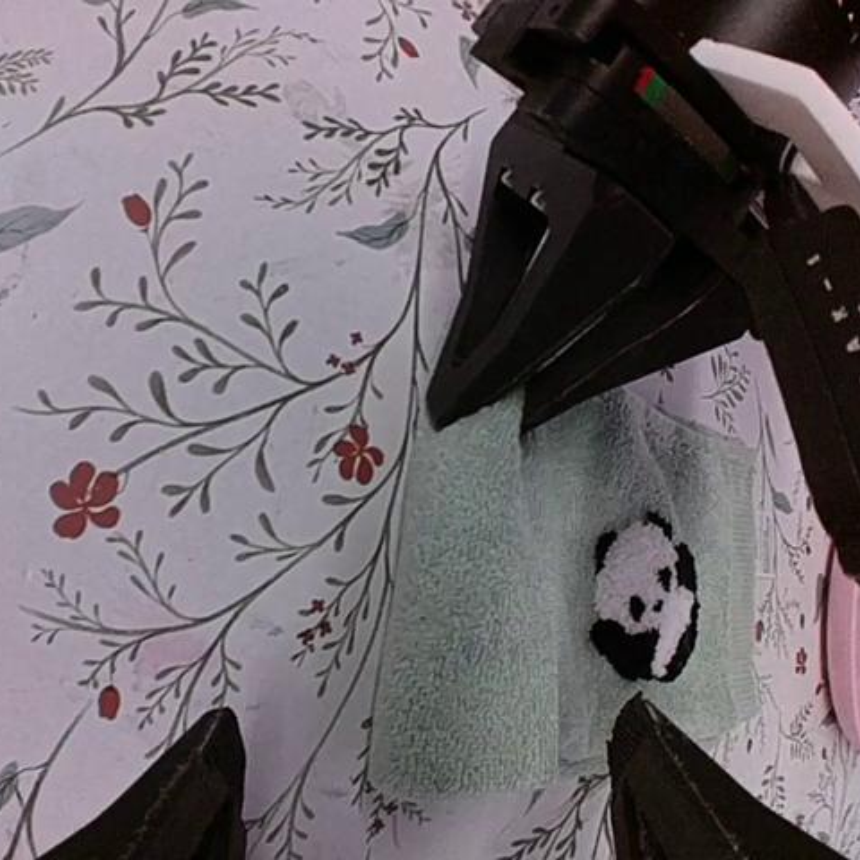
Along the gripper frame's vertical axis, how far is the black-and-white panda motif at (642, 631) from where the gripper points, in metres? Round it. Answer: It's 0.05 metres down in the gripper's frame.
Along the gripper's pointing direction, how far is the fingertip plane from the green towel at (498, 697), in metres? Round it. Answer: Around 0.03 metres to go.
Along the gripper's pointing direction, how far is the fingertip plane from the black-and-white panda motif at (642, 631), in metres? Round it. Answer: Around 0.08 metres to go.
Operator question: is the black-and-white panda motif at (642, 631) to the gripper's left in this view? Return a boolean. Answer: false
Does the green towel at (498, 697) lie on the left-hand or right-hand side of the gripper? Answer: My answer: right.
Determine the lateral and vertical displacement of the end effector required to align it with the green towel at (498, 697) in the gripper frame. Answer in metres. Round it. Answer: Go 0.02 metres right and 0.02 metres down.
